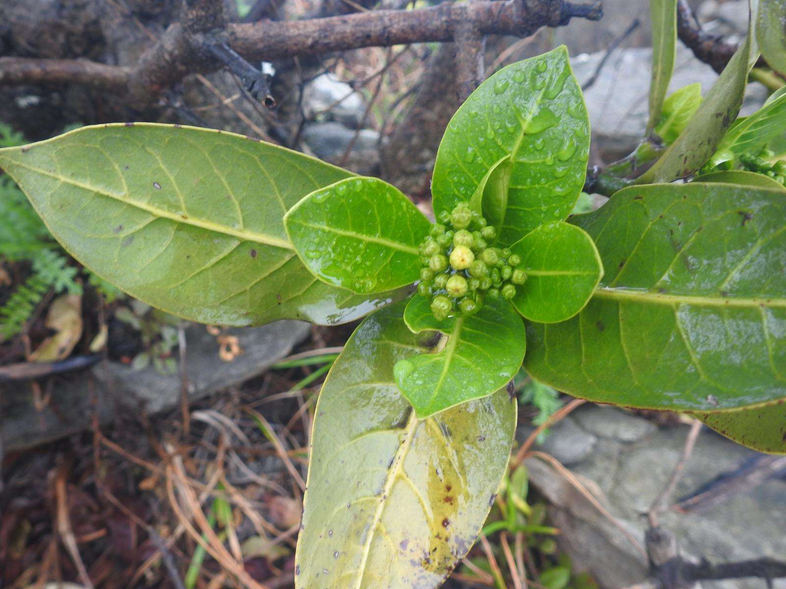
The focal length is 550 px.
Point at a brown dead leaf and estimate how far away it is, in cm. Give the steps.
Location: (63, 328)
Edge pixels: (47, 361), (75, 294)
Size in pixels = sqrt((75 - 47)^2 + (361 - 294)^2) = 73 px
Physical size: about 3.6 cm
Distance = focal length * physical size / size in pixels = 550 * 3.6 / 73 = 27.1 cm
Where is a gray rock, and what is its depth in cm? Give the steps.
Location: (632, 94)
Edge pixels: (587, 104), (760, 85)
Size in pixels = sqrt((760 - 587)^2 + (104 - 85)^2) = 174 px
Physical size: about 12.5 cm
Distance = focal length * physical size / size in pixels = 550 * 12.5 / 174 = 39.5 cm
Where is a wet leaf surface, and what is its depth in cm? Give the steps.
Location: (522, 134)
Edge pixels: (499, 243), (567, 51)
Size in pixels = sqrt((567 - 499)^2 + (243 - 51)^2) = 204 px
Physical size: about 5.0 cm
Distance = focal length * physical size / size in pixels = 550 * 5.0 / 204 = 13.5 cm
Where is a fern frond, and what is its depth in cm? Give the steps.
Location: (57, 272)
Edge pixels: (36, 254), (81, 293)
Size in pixels = sqrt((81 - 36)^2 + (293 - 254)^2) = 60 px
Physical size: about 2.7 cm
Distance = focal length * physical size / size in pixels = 550 * 2.7 / 60 = 24.8 cm
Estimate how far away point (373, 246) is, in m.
0.136
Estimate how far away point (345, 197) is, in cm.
12.7
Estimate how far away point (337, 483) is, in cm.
14.6
